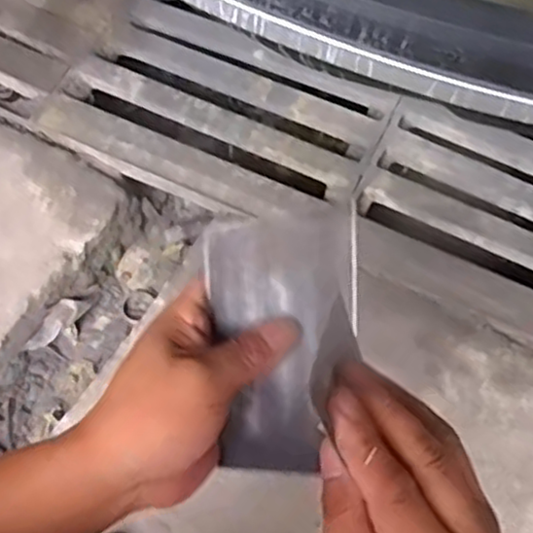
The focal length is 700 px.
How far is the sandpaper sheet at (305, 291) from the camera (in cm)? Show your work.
Edge pixels: (278, 216), (295, 471)
Physical size ≈ 13.0 cm
Apparent size = √((295 - 278)² + (471 - 216)²) = 256 px
Depth = focal length × physical size / apparent size = 700 × 13.0 / 256 = 35.5 cm
